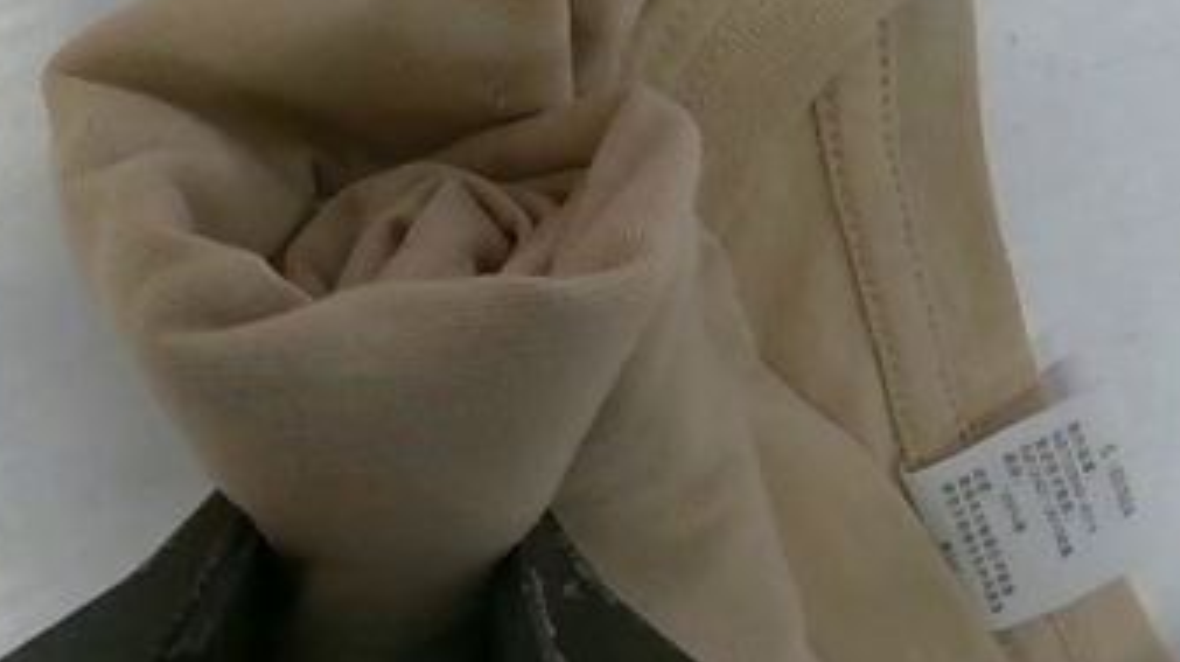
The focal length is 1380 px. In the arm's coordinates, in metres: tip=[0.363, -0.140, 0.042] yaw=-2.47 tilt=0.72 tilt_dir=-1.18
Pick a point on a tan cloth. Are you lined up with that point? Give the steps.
Tan cloth: pixel (540, 173)
Where the gripper would land if lowered vertically: (392, 504)
Offset right in the image ≈ 0.019 m
Offset up in the image ≈ 0.035 m
Image right, in the arm's axes = (cos(yaw), sin(yaw)) = (cos(-2.47), sin(-2.47)) = (-0.783, -0.622)
Image up, in the arm's axes = (-sin(yaw), cos(yaw)) = (0.622, -0.783)
Move = offset right × image right + offset up × image up = 0.019 × (-0.783, -0.622) + 0.035 × (0.622, -0.783) = (0.007, -0.039) m
New position = tip + move = (0.363, -0.140) + (0.007, -0.039) = (0.370, -0.179) m
Length of the move = √(0.007² + (-0.039)²) = 0.040 m
Lined up (within 0.02 m)? 0.040 ≥ 0.02, so no
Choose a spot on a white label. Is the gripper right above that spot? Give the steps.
White label: pixel (1031, 516)
Where the gripper would land if lowered vertically: (392, 504)
Offset right in the image ≈ 0.105 m
Offset up in the image ≈ -0.019 m
Image right, in the arm's axes = (cos(yaw), sin(yaw)) = (cos(-2.47), sin(-2.47)) = (-0.783, -0.622)
Image up, in the arm's axes = (-sin(yaw), cos(yaw)) = (0.622, -0.783)
Move = offset right × image right + offset up × image up = 0.105 × (-0.783, -0.622) + (-0.019) × (0.622, -0.783) = (-0.094, -0.050) m
New position = tip + move = (0.363, -0.140) + (-0.094, -0.050) = (0.269, -0.190) m
Length of the move = √((-0.094)² + (-0.050)²) = 0.106 m
Lined up (within 0.02 m)? 0.106 ≥ 0.02, so no
